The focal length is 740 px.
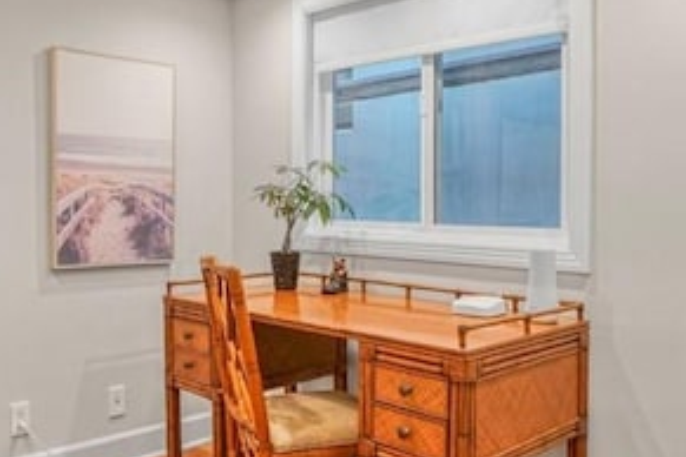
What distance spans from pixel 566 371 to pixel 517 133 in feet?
2.78

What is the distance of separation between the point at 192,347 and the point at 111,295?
642 millimetres

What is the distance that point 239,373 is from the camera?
87.7 inches

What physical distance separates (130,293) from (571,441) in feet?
6.19

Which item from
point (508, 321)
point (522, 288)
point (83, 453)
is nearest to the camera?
point (508, 321)

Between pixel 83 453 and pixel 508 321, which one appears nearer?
pixel 508 321

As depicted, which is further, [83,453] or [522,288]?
[83,453]

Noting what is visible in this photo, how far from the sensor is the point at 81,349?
9.97 feet

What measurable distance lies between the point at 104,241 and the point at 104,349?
1.56 feet

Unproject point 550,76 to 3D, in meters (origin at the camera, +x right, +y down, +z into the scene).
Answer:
(0.67, -0.51, 2.56)

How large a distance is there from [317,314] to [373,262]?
2.11ft

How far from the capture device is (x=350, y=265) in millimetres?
3089

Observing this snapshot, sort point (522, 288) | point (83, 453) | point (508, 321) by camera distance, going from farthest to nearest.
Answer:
1. point (83, 453)
2. point (522, 288)
3. point (508, 321)

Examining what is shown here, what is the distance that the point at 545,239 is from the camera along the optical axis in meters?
2.55

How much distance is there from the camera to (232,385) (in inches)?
91.3

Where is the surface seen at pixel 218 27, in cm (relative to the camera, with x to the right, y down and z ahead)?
(-62, -98, 353)

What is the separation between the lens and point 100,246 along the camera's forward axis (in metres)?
3.06

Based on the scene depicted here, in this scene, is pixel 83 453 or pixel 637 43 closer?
pixel 637 43

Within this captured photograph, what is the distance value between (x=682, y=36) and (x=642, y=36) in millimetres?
113

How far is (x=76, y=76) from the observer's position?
9.66 ft

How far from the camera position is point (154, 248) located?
128 inches

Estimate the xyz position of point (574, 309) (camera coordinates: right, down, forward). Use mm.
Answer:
(674, 242, 2307)

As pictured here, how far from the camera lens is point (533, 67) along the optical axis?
8.52 ft
